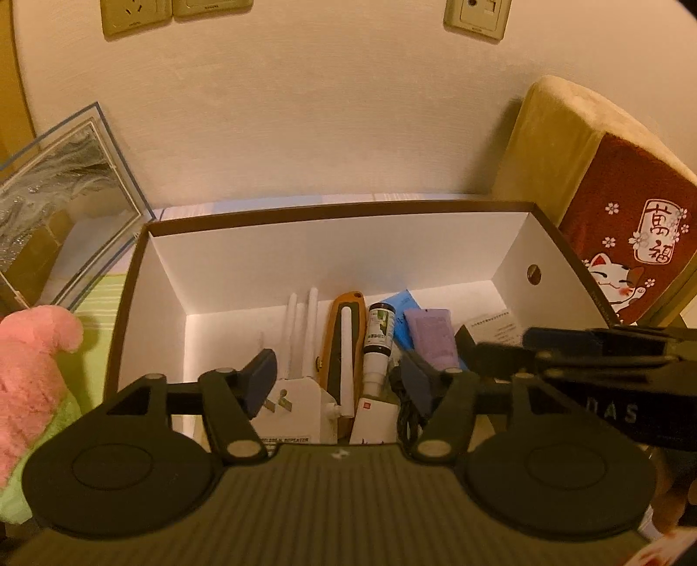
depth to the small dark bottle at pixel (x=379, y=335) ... 10.5 in
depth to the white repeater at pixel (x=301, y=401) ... 8.1 in
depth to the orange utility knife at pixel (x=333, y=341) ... 10.6 in
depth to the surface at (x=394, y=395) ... 9.8 in
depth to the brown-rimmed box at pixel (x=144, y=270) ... 7.8 in
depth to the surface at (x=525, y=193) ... 12.6 in
